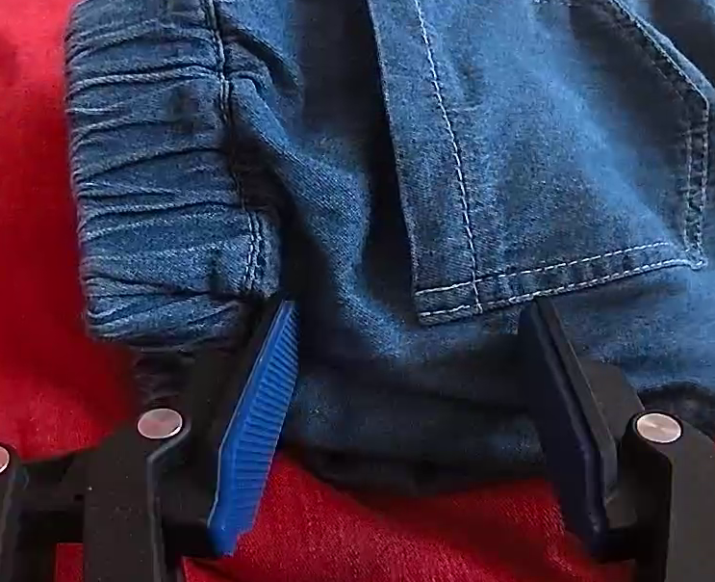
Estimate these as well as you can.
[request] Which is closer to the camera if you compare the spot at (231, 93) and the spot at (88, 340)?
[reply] Of the spot at (231, 93) and the spot at (88, 340), the lower depth value goes to the spot at (231, 93).
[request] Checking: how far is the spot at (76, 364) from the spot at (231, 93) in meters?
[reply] The spot at (76, 364) and the spot at (231, 93) are 0.075 m apart.
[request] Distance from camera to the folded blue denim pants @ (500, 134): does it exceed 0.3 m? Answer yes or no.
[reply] no
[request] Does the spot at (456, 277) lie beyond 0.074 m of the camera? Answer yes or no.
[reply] yes
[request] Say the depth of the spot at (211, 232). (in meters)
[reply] The camera sees the spot at (211, 232) at a depth of 0.114 m.
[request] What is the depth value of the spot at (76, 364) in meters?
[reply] The spot at (76, 364) lies at roughly 0.133 m from the camera.
